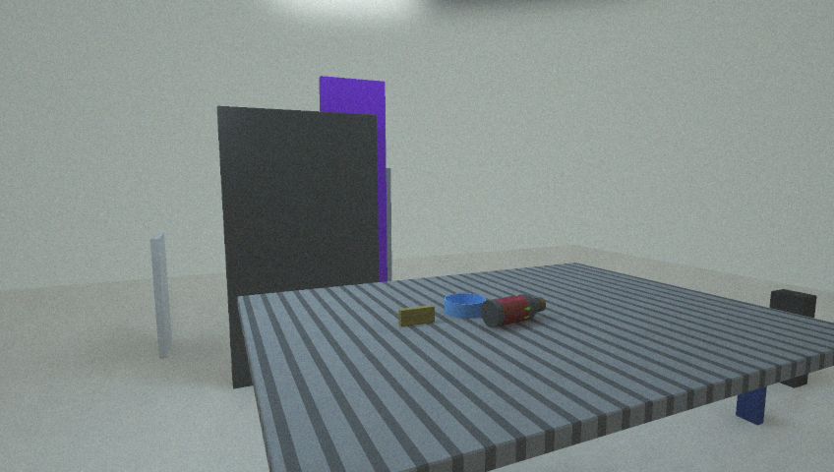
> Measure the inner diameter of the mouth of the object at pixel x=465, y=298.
9 cm
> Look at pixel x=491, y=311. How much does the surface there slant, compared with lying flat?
89°
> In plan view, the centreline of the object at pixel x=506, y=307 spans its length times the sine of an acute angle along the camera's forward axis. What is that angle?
30°
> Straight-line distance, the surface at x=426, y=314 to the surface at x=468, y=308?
9 cm
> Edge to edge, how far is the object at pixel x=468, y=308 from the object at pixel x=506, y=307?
3 cm
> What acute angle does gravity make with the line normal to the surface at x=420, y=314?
89°
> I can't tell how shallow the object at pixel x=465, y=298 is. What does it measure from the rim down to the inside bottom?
3 cm
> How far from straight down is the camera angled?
83°
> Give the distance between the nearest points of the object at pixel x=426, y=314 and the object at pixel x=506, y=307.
9 cm
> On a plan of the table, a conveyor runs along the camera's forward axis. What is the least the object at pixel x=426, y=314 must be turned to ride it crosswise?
24°
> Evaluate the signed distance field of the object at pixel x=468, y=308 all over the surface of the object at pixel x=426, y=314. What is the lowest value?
5 cm
